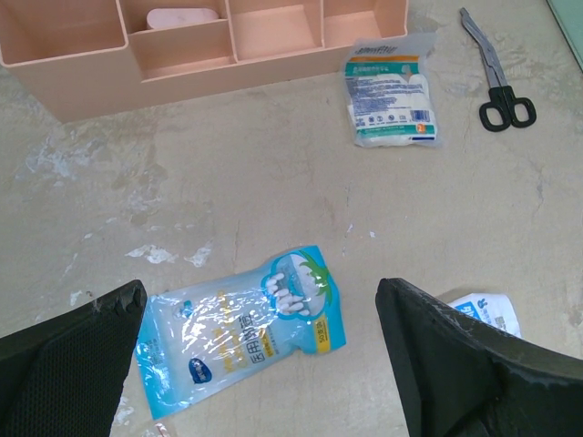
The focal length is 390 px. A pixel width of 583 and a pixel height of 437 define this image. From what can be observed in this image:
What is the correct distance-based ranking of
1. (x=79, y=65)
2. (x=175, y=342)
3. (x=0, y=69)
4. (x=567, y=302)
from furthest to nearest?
1. (x=567, y=302)
2. (x=0, y=69)
3. (x=175, y=342)
4. (x=79, y=65)

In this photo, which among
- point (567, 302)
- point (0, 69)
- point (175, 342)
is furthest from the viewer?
point (567, 302)

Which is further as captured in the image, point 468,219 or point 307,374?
point 468,219

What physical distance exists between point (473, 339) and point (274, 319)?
24.2cm

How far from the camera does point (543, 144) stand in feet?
1.345

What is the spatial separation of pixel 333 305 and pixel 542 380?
0.277 metres

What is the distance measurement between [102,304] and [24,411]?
0.128ft

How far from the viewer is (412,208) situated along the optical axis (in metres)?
0.375

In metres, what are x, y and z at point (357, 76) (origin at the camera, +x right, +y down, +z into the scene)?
(0.065, -0.139, 0.385)

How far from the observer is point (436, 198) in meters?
0.381

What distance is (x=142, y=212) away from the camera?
13.34 inches

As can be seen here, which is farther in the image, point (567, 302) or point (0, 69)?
point (567, 302)

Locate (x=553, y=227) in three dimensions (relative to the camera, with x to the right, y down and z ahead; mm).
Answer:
(264, 9, 393)

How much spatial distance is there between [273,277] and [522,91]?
0.333 meters

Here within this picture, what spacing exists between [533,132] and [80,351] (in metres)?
0.456

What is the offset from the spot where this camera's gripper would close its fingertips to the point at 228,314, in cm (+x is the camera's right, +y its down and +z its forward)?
(-4.3, 5.2, 17.1)

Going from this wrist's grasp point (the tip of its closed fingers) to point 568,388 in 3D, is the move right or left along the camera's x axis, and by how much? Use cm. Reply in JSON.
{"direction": "right", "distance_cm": 4.9}

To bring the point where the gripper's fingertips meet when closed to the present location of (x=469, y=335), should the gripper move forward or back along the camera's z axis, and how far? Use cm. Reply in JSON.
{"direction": "back", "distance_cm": 5.6}

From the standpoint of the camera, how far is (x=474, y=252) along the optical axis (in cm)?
37.5

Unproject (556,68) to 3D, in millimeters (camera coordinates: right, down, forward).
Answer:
(292, -165, 431)

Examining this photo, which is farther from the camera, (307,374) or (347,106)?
(347,106)

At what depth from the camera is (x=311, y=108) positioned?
0.380m

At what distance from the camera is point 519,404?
6.9 centimetres

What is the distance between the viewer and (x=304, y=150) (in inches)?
14.60

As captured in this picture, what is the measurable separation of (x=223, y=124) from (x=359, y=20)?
0.183 metres

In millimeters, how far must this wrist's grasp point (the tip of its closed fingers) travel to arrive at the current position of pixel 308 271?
191

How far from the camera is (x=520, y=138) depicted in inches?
16.04
